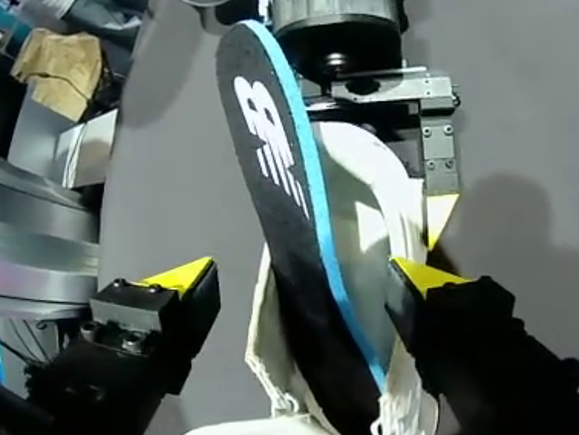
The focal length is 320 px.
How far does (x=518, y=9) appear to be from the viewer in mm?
195

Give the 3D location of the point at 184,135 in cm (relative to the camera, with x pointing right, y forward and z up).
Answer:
(-11.6, 33.6, 8.6)

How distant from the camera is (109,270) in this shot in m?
0.361

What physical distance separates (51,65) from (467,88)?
6.898 feet

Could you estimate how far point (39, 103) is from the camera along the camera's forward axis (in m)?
0.850

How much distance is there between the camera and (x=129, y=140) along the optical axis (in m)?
0.381

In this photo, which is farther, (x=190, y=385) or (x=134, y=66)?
(x=134, y=66)

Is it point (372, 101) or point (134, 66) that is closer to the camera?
point (372, 101)

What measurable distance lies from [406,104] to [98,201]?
2.717 feet

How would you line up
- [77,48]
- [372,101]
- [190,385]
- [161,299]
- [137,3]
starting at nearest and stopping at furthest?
[161,299] → [372,101] → [190,385] → [137,3] → [77,48]

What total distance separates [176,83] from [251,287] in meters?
0.260

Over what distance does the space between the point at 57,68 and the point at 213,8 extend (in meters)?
1.741

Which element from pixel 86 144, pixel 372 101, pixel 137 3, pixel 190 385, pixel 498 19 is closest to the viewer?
pixel 372 101

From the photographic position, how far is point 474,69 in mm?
214

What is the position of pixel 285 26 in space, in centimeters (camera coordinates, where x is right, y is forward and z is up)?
(-0.2, 13.0, 8.7)

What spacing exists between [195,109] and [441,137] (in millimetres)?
263

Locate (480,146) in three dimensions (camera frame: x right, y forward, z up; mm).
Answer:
(142, 208, 47)

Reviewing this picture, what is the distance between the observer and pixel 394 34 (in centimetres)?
13.0

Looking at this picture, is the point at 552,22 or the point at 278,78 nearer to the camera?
the point at 278,78

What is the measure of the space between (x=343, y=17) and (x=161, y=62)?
1.156 feet

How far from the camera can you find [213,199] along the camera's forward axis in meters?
0.304

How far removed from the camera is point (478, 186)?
0.207 metres

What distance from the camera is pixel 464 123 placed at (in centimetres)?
21.5
